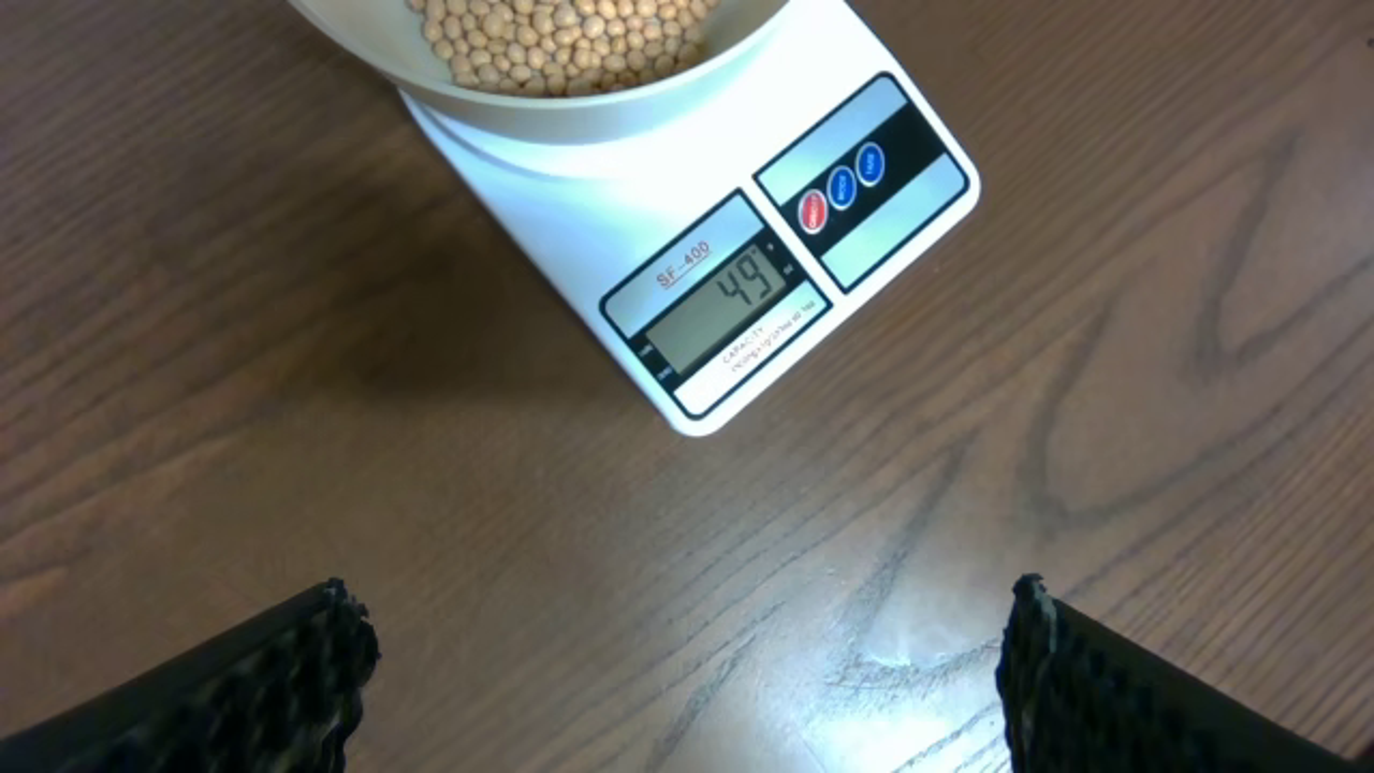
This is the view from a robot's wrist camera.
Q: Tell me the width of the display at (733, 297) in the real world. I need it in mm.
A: 20 mm wide.
